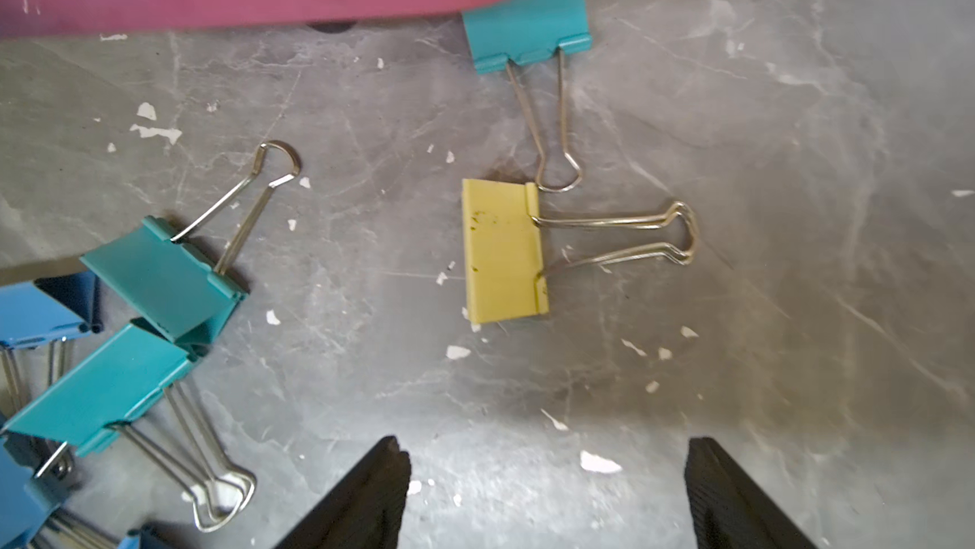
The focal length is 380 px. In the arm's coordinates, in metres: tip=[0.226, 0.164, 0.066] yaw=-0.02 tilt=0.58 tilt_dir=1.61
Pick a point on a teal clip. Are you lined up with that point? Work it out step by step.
Teal clip: pixel (519, 30)
Going straight down, the gripper lands at: (547, 389)
Offset right in the image ~ -0.013 m
Offset up in the image ~ 0.138 m
Image right, in the arm's axes = (cos(yaw), sin(yaw)) = (cos(-0.02), sin(-0.02)) = (1.000, -0.020)
Image up, in the arm's axes = (-sin(yaw), cos(yaw)) = (0.020, 1.000)
Move = offset right * image right + offset up * image up = -0.013 * (1.000, -0.020) + 0.138 * (0.020, 1.000) = (-0.010, 0.138) m
New position = tip + move = (0.226, 0.164) + (-0.010, 0.138) = (0.216, 0.302) m
Length of the move = sqrt((-0.010)**2 + 0.138**2) = 0.138 m
Lined up (within 0.02 m)? 0.138 >= 0.02, so no
